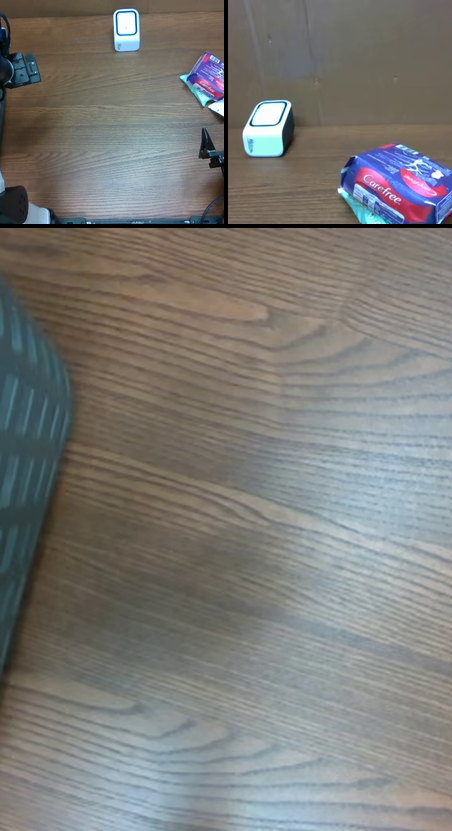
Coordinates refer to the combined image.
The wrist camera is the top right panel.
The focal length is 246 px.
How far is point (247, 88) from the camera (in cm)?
66.2
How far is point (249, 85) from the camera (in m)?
0.656
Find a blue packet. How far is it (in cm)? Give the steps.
Location: (405, 188)
Edge pixels: (361, 153), (446, 215)
Size in the image = √((446 − 361)² + (215 − 153)²) = 105 px
Actual size ≈ 12.3 cm
Distance = focal length × actual size ÷ size in the image = 246 × 12.3 ÷ 105 = 28.8 cm
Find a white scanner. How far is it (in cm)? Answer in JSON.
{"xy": [268, 129], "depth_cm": 51.3}
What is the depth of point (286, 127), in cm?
53.9
